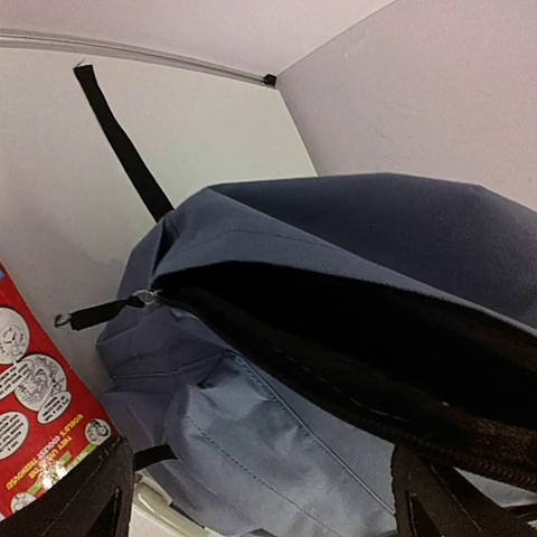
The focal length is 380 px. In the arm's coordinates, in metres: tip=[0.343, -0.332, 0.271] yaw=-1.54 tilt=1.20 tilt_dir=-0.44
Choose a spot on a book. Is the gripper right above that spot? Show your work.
Book: at (12, 416)
Going straight down, the gripper lands at: (29, 437)
Gap right in the picture ≈ -0.017 m
Gap up in the picture ≈ 0.013 m
Picture right, in the arm's axes = (cos(yaw), sin(yaw)) = (cos(-1.54), sin(-1.54)) = (0.031, -1.000)
Picture up, in the arm's axes = (-sin(yaw), cos(yaw)) = (1.000, 0.031)
Move = gap right × picture right + gap up × picture up = -0.017 × (0.031, -1.000) + 0.013 × (1.000, 0.031) = (0.012, 0.017) m
New position = tip + move = (0.343, -0.332) + (0.012, 0.017) = (0.355, -0.315) m
Length of the move = √(0.012² + 0.017²) = 0.021 m
Lined up (within 0.02 m)? 0.021 ≥ 0.02, so no
